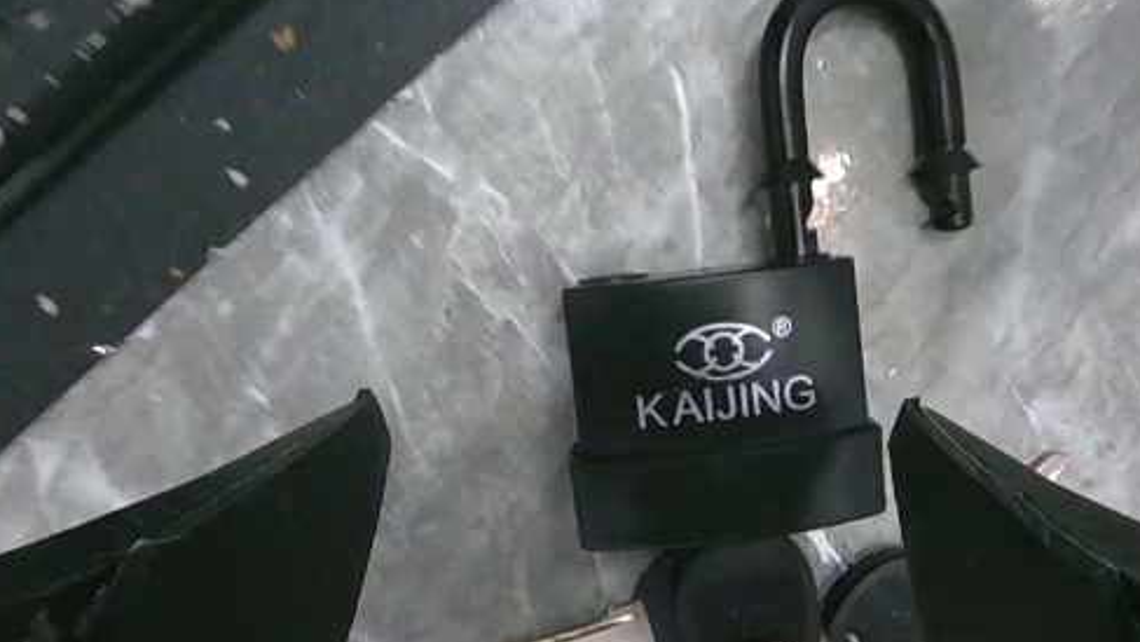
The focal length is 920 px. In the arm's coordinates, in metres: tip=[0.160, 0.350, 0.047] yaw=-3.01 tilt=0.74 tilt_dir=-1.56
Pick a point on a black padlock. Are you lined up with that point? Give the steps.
Black padlock: at (724, 427)
Going straight down, the gripper lands at: (627, 415)
Error right in the picture: about 0.016 m
Error up in the picture: about -0.002 m
Picture right, in the arm's axes = (cos(yaw), sin(yaw)) = (cos(-3.01), sin(-3.01)) = (-0.991, -0.131)
Picture up, in the arm's axes = (-sin(yaw), cos(yaw)) = (0.131, -0.991)
Move = error right * picture right + error up * picture up = 0.016 * (-0.991, -0.131) + (-0.002) * (0.131, -0.991) = (-0.016, 0.000) m
Goal = tip + move = (0.160, 0.350) + (-0.016, 0.000) = (0.144, 0.350) m
Distance to move = sqrt((-0.016)^2 + 0.000^2) = 0.016 m
Lined up (within 0.02 m)? 0.016 < 0.02, so yes
